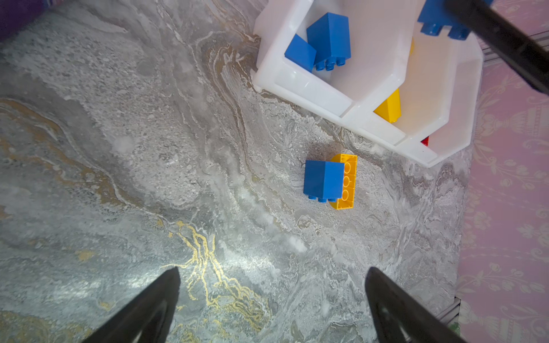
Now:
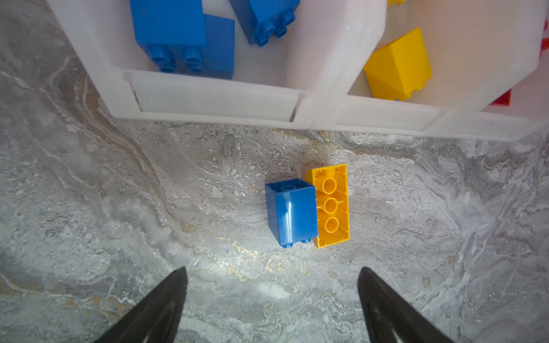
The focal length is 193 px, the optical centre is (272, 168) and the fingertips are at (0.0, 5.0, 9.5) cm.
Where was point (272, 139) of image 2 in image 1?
[314, 130]
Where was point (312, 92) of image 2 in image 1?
[360, 103]
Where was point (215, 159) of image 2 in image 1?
[281, 133]
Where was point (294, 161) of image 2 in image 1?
[323, 149]
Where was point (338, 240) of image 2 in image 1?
[347, 207]
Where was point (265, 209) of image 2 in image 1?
[303, 179]
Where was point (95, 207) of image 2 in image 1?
[200, 144]
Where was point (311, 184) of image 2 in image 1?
[341, 162]
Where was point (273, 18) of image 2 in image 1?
[337, 58]
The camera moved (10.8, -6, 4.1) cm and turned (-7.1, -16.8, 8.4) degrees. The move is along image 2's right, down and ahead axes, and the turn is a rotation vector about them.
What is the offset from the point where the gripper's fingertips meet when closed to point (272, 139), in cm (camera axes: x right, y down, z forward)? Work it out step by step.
Same point in image 1: (314, 130)
Lens distortion: small
Corrected for the turn = (314, 130) rotated by (7.1, 16.8, -8.4) degrees = (373, 87)
Disparity in x = 373 - 272 = 101 px
Pixels from centre = 373 - 272 = 101 px
Depth = (focal length · move right - pixels from centre · move ahead) / disparity = (193 · 10.8 - 101 · 4.1) / 101 = (2084.4 - 414.1) / 101 = 1670.3 / 101 = 16.5 cm
Right of the camera ≈ 0.0 cm
Down from the camera ≈ -2.3 cm
Offset = (right, down, depth) - fingertips = (0.0, -2.3, 16.5) - (0.0, 5.0, 9.5) = (0.0, -7.3, 7.0) cm
Between the fingers? no
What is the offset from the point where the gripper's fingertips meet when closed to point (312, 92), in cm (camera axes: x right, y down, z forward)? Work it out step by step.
Same point in image 1: (360, 103)
Lens distortion: small
Corrected for the turn = (360, 103) rotated by (7.1, 16.8, -8.4) degrees = (434, 37)
Disparity in x = 434 - 312 = 122 px
Pixels from centre = 434 - 272 = 162 px
Depth = (focal length · move right - pixels from centre · move ahead) / disparity = (193 · 10.8 - 162 · 4.1) / 122 = (2084.4 - 664.2) / 122 = 1420.2 / 122 = 11.6 cm
Right of the camera ≈ 2.4 cm
Down from the camera ≈ -4.3 cm
Offset = (right, down, depth) - fingertips = (2.4, -4.3, 11.6) - (0.0, 5.0, 9.5) = (2.4, -9.3, 2.1) cm
Between the fingers? no
